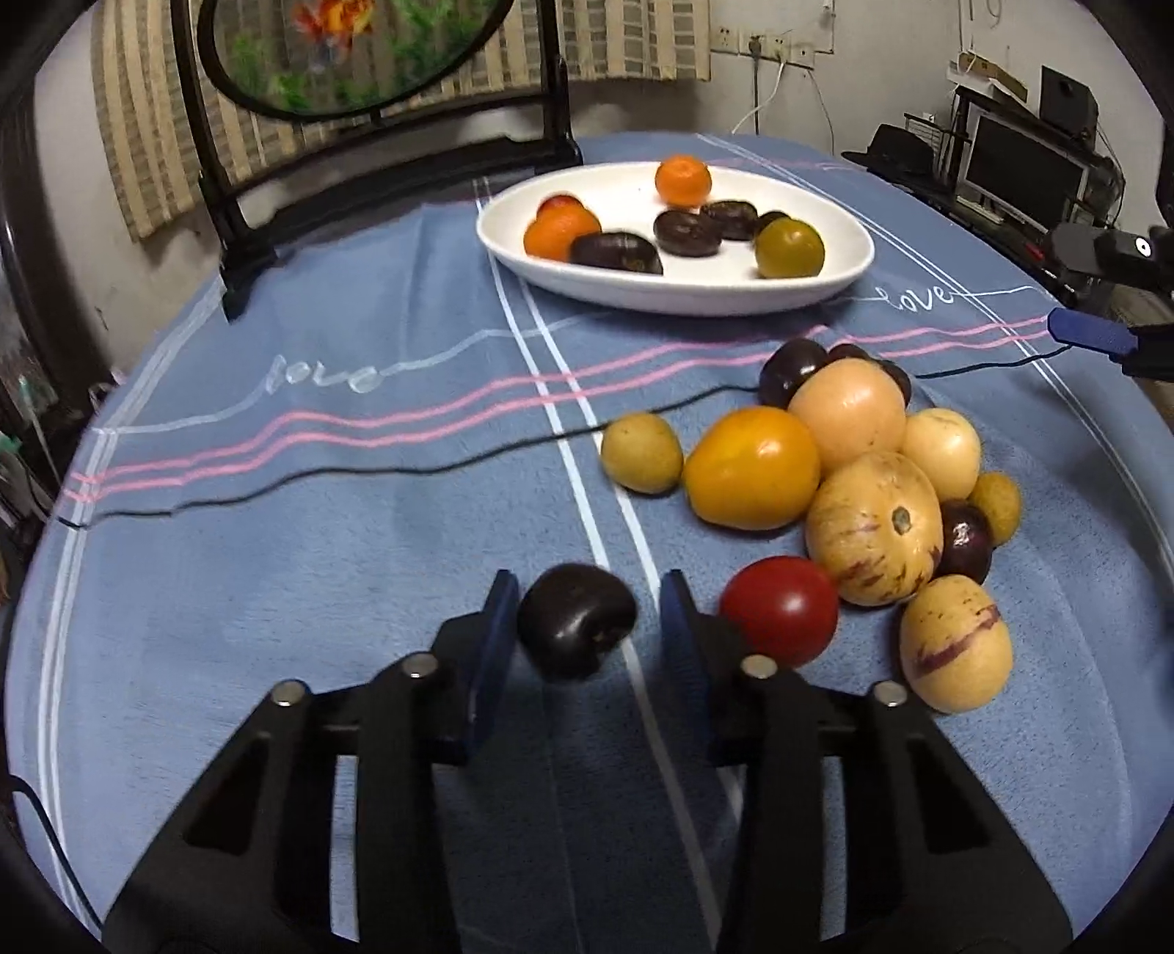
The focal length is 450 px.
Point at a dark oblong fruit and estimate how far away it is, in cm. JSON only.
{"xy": [682, 233], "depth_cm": 24.0}
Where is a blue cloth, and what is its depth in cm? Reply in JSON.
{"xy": [389, 346], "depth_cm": 21.5}
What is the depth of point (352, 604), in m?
0.124
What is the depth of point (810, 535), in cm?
11.7
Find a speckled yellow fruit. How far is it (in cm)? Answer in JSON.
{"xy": [642, 455], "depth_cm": 14.0}
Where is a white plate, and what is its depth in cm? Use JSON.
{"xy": [719, 286], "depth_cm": 17.0}
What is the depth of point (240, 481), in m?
0.157
